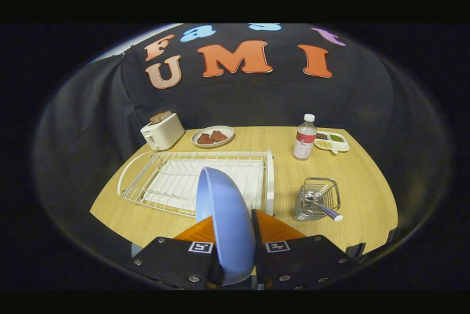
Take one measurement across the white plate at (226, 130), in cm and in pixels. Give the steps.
True span ≈ 19.9 cm
Edges: (192, 142), (234, 131)
Apparent span = √((234 - 192)² + (142 - 131)²) = 43 px
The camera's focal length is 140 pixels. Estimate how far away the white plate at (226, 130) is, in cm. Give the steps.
Depth = focal length × true span / apparent span = 140 × 19.9 / 43 = 64.8 cm
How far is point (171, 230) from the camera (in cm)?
32.2
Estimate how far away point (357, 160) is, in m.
0.403
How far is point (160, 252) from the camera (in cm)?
6.1
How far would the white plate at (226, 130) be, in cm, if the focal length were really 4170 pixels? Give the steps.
Depth = focal length × true span / apparent span = 4170 × 19.9 / 43 = 1929.8 cm
